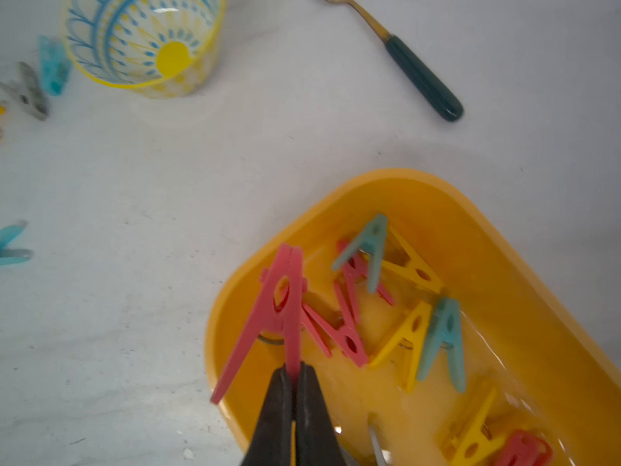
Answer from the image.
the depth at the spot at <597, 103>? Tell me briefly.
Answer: Around 221 mm.
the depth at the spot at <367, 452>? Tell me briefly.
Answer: Estimated at 185 mm.
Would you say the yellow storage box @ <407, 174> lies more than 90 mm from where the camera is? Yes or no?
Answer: yes
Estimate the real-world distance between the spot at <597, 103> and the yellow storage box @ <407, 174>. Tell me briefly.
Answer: About 197 mm.
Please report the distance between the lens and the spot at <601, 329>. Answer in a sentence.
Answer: It's about 193 mm away.
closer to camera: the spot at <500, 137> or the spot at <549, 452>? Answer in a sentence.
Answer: The spot at <549, 452> is nearer.
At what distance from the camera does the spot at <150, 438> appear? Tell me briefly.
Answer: Roughly 191 mm.
